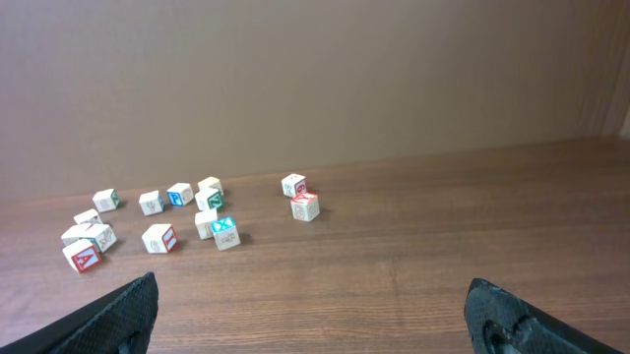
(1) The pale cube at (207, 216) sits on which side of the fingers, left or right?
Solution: left
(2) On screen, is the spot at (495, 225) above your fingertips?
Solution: yes
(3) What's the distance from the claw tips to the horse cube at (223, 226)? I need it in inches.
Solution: 13.9
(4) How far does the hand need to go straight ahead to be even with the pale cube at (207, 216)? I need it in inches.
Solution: 12.7
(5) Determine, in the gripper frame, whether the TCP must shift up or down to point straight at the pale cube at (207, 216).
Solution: down
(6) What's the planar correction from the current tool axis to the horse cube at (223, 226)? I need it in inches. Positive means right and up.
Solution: [-4.7, -6.6]
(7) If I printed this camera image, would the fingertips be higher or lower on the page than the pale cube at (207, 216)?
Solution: lower
